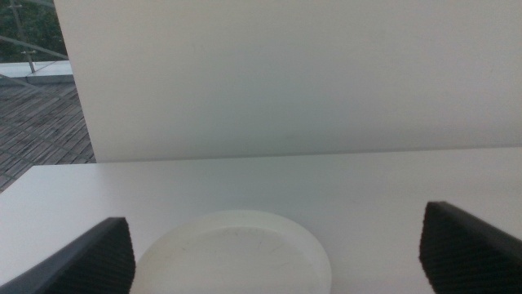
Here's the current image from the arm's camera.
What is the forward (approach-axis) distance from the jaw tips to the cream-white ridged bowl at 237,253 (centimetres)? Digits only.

21.7

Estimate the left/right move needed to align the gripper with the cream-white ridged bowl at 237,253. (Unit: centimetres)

left by 2.9

